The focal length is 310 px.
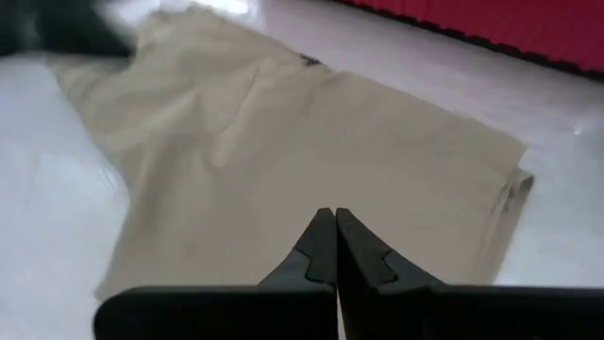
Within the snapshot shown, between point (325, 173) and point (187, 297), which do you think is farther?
point (325, 173)

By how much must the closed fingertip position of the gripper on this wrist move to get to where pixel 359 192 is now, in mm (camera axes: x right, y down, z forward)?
(41, 2, 180)

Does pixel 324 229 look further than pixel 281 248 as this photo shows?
No

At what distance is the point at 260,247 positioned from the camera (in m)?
0.259

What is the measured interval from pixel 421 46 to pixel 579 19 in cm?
16.1

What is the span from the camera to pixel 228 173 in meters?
0.309

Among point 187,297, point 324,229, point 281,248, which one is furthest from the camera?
point 281,248

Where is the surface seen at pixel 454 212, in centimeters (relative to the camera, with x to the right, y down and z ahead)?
(13.4, 3.7, 27.2)

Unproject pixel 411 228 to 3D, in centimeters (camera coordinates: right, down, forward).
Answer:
(9.4, 5.0, 26.6)

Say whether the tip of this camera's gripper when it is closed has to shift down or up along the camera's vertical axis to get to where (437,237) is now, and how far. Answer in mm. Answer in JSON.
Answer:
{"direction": "down", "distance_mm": 39}

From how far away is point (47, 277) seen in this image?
254mm

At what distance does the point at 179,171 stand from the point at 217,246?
0.097 m

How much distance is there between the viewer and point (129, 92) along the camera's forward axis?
368 mm

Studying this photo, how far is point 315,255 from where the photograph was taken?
6.9cm

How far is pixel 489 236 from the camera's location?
0.257 meters

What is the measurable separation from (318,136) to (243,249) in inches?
5.63

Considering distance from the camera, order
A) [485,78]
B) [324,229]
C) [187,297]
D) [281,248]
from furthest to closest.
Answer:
[485,78] > [281,248] > [324,229] > [187,297]

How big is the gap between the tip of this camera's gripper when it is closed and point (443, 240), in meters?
0.188

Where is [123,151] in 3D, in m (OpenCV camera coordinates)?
(-0.196, -0.021, 0.324)

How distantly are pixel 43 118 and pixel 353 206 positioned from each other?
38.1 centimetres

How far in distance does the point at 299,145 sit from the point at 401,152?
0.349ft

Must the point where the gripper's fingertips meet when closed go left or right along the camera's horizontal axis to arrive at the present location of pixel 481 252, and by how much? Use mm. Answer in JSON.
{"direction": "right", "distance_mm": 136}

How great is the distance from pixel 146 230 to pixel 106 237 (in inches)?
1.44

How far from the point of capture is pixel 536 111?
1.096ft

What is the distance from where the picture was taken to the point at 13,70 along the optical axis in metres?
0.416

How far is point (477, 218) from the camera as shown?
0.267 m
